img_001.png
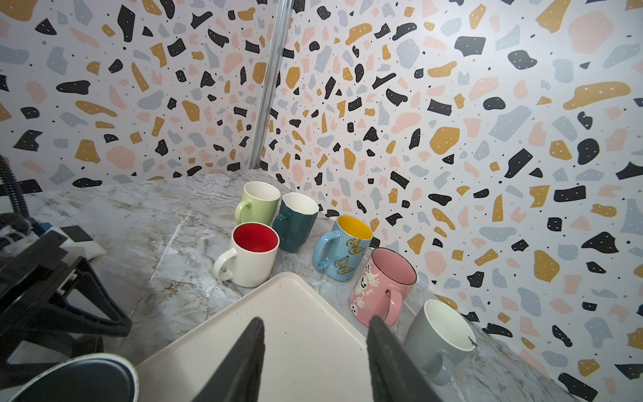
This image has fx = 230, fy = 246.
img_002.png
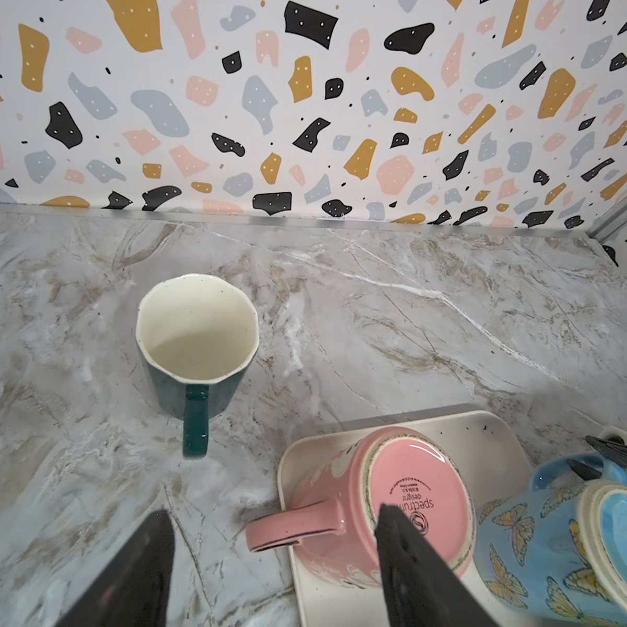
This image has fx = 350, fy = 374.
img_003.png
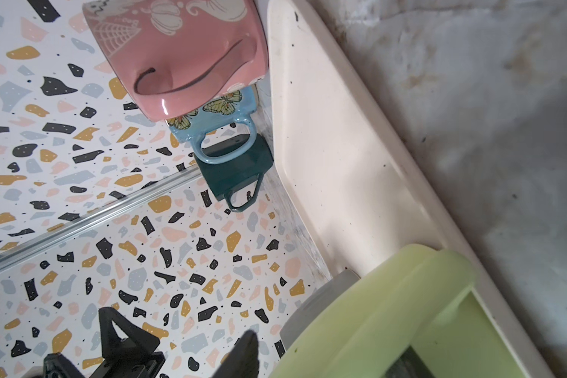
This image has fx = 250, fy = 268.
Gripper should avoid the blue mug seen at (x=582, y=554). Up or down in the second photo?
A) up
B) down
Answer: A
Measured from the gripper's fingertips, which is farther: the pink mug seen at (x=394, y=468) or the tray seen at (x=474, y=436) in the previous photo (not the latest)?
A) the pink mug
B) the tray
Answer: B
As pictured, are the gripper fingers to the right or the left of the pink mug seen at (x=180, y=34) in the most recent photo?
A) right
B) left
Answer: A
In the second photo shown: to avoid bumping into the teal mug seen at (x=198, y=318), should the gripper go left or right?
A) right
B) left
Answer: A
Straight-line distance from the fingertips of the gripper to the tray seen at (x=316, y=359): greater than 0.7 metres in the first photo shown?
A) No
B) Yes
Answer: A
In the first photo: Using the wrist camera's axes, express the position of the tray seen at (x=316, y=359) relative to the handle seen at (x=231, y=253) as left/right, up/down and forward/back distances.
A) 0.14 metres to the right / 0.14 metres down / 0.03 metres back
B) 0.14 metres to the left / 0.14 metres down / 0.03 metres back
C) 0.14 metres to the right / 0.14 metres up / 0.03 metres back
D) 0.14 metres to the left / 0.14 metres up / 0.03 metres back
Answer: A
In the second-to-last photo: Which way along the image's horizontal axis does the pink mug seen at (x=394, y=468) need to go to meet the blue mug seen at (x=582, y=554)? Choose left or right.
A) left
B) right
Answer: B
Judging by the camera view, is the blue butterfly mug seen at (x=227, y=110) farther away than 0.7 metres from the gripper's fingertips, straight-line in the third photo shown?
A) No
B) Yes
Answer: A
